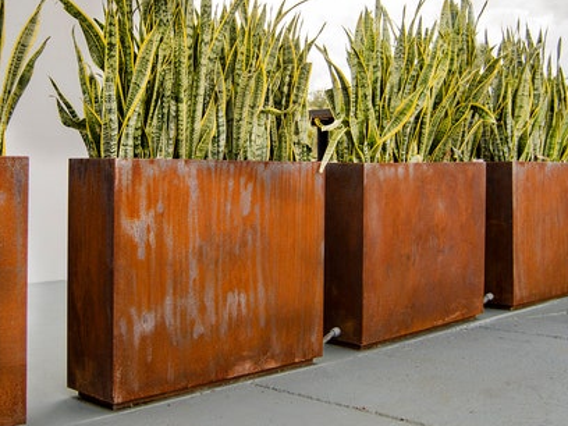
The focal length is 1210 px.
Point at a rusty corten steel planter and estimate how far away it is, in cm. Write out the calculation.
Pixel: (191, 273)
Edges: (68, 323), (322, 220)
Apparent size = √((322 − 68)² + (323 − 220)²) = 274 px
Physical size ≈ 98.0 cm
Distance from the camera = focal length × physical size ÷ apparent size = 1210 × 98.0 ÷ 274 = 432.8 cm
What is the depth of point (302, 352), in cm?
475.6
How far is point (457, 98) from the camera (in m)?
5.684
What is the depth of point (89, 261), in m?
4.219
